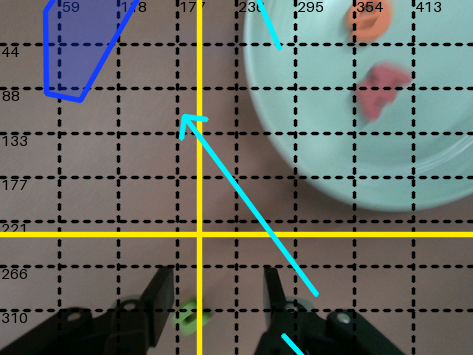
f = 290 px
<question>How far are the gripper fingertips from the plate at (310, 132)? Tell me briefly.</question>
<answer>The straight-line distance between the gripper tips and the plate at (310, 132) is 10.9 cm.</answer>
